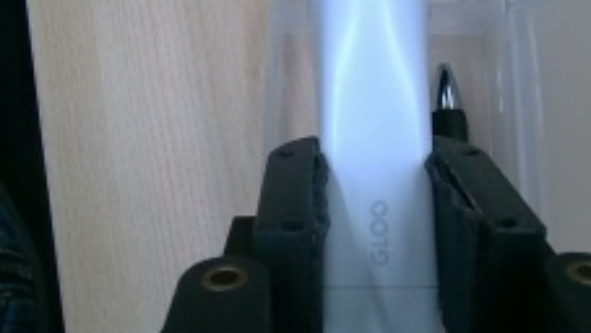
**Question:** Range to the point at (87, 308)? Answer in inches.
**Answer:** Roughly 6.8 inches.

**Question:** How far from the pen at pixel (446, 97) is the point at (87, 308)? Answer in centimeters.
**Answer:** They're about 12.6 centimeters apart.

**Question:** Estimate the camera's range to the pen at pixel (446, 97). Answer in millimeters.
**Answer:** The depth is 174 millimeters.

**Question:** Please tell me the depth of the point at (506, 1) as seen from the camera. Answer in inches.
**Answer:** Looks like 7.2 inches.

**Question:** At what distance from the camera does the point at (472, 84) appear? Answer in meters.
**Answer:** The point at (472, 84) sits about 0.179 meters away.

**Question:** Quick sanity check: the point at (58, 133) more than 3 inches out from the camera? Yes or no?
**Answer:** Yes.

